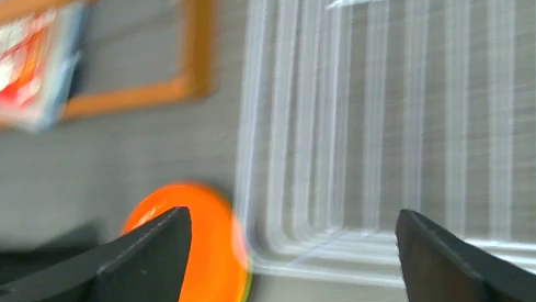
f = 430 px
Question: Would you say the claw sits to the left of the bright orange round glossy plate at (218, 277)? (Y/N)
Answer: N

Question: Should the gripper move to the right or to the left in order to line up with the dish rack at (445, 67)?
Answer: right

Question: If someone slid the bright orange round glossy plate at (218, 277) over to the dish rack at (445, 67), would it travel up or down in the frame?
Answer: up

